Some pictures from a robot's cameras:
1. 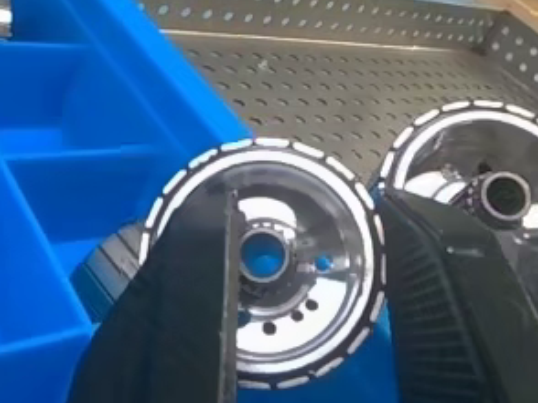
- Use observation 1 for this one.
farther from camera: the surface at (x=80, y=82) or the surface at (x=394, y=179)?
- the surface at (x=80, y=82)
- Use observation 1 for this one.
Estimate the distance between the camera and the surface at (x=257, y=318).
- 112mm
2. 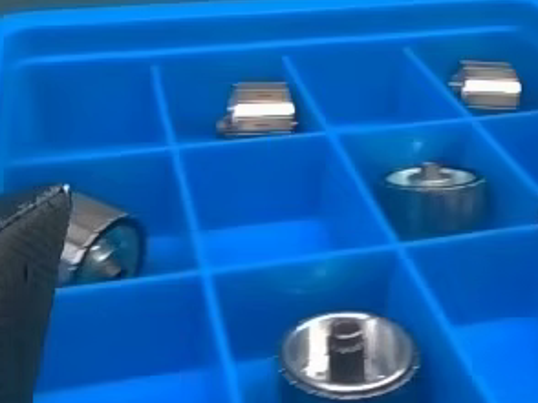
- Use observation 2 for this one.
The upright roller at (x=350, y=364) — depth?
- 171mm
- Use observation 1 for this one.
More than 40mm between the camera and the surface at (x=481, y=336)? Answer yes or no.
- yes
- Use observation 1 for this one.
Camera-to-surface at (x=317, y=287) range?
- 112mm
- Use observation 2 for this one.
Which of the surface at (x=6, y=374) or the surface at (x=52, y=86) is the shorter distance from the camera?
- the surface at (x=6, y=374)
